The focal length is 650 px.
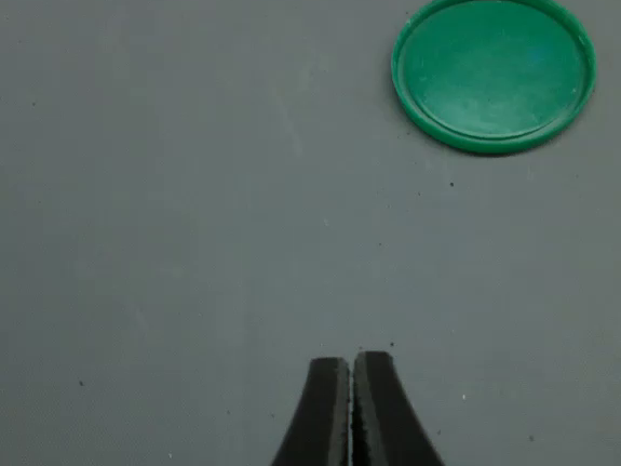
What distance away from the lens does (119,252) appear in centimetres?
27.9

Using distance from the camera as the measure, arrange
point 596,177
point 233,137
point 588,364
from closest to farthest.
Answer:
point 588,364
point 596,177
point 233,137

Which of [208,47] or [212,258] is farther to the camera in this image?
[208,47]

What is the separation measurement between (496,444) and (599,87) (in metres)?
0.156

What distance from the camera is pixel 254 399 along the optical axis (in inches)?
9.59

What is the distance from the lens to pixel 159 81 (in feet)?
1.035

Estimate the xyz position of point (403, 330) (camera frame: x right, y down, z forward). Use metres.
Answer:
(0.035, 0.036, 0.246)

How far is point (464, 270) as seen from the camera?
25.3cm

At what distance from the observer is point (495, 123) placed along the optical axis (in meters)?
0.274

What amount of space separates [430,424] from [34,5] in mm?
290

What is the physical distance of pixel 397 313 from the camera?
249mm

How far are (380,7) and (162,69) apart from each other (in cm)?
10.9

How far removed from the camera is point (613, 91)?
276 millimetres

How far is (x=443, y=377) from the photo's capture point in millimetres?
237

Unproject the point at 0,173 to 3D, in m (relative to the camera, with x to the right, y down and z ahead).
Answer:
(-0.142, -0.027, 0.306)

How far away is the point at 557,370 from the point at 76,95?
246 mm

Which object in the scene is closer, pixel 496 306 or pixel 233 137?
pixel 496 306

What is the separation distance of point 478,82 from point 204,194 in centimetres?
12.9

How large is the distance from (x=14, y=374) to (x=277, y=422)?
107 mm

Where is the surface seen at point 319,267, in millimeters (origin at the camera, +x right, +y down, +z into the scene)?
(3, 14, 262)

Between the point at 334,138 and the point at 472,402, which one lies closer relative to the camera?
the point at 472,402

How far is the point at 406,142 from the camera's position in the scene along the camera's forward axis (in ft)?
0.922

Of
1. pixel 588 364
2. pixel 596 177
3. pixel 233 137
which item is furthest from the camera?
pixel 233 137
